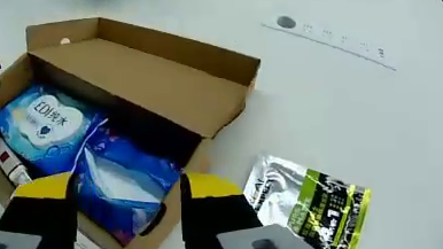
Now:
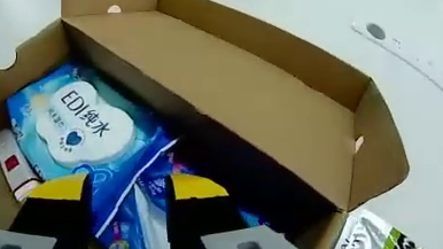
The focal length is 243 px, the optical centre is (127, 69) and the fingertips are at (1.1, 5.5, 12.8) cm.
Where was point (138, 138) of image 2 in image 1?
[87, 123]
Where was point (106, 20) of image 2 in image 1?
[60, 49]
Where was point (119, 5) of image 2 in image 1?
[69, 37]
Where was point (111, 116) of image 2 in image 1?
[68, 113]
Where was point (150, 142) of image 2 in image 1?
[92, 123]
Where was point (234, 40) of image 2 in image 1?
[155, 52]
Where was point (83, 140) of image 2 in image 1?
[51, 130]
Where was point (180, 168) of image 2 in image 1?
[115, 138]
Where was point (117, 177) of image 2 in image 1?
[75, 147]
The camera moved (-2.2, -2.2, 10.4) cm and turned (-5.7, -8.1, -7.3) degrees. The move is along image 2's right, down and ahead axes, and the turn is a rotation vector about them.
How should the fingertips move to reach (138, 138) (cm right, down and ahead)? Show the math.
Match in image 1: (87, 123)
Lens distortion: small
With the camera's turn undone = (87, 123) rotated by (5.7, 8.1, 7.3) degrees = (117, 94)
Parallax in y = 94 − 138 = -44 px
Pixels from centre = 94 − 69 = 25 px
Depth = (focal length × move down − pixels from centre × move ahead) / parallax = (243 × (-2.2) − 25 × 10.4) / (-44) = (-534.6 − 260) / (-44) = -794.6 / (-44) = 18.1 cm
Right of the camera ≈ 0.8 cm
Down from the camera ≈ 5.3 cm
Offset = (right, down, depth) − fingertips = (0.8, 5.3, 18.1) − (1.1, 5.5, 12.8) = (-0.3, -0.2, 5.3) cm
Between the fingers? no
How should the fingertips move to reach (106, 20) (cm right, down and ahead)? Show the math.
Match in image 1: (60, 49)
Lens distortion: small
With the camera's turn undone = (60, 49) rotated by (5.7, 8.1, 7.3) degrees = (100, 19)
Parallax in x = 100 − 106 = -6 px, too small to triangulate
Estimated depth ≈ 26.5 cm
Right of the camera = (x − centre x) × depth / focal length = (106 − 127) × 26.5 / 243 = -2.3 cm
Down from the camera = (y − centre y) × depth / focal length = (20 − 69) × 26.5 / 243 = -5.3 cm
Offset = (right, down, depth) − fingertips = (-2.3, -5.3, 26.5) − (1.1, 5.5, 12.8) = (-3.4, -10.8, 13.7) cm
Between the fingers? no
